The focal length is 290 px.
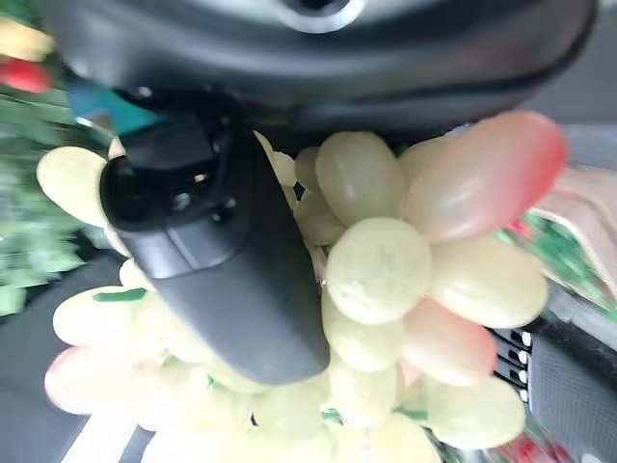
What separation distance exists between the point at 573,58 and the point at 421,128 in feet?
0.09

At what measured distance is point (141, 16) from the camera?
0.04 m

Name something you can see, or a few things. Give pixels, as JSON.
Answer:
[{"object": "grapes", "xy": [386, 281]}]

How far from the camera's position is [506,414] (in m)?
0.08

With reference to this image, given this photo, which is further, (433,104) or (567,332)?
(567,332)

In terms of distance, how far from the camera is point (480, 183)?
0.06m

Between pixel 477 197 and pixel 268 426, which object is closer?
pixel 477 197

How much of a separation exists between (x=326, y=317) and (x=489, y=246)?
0.153 feet

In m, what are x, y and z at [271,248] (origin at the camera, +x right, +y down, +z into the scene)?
(-0.008, 0.002, 0.067)

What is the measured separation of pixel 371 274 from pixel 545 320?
18.1cm

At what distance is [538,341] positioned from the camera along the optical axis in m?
0.17

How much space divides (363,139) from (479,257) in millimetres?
42

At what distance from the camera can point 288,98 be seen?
59mm

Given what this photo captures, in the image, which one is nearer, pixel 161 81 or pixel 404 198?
pixel 161 81

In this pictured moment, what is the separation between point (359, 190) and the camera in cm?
7.3

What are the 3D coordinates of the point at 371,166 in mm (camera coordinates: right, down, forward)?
(16, -18, 71)

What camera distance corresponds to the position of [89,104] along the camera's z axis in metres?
0.05

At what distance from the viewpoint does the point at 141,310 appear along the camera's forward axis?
92 mm
